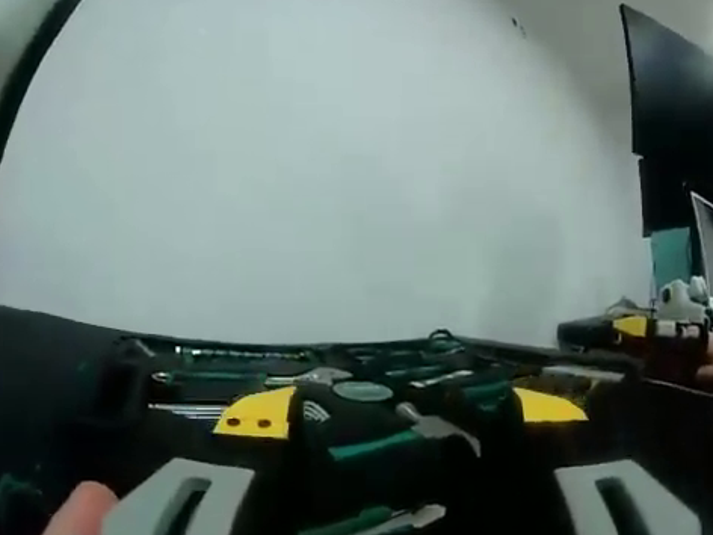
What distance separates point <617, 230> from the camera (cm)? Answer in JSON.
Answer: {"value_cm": 165.3}
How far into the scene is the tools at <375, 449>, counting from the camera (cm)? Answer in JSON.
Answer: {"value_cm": 16.9}
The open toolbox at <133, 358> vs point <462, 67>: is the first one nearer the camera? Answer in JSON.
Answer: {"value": true}
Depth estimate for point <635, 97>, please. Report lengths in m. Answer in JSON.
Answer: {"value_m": 0.380}
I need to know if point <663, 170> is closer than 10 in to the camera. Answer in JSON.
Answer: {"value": false}
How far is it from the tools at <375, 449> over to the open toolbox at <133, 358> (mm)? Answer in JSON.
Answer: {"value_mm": 246}
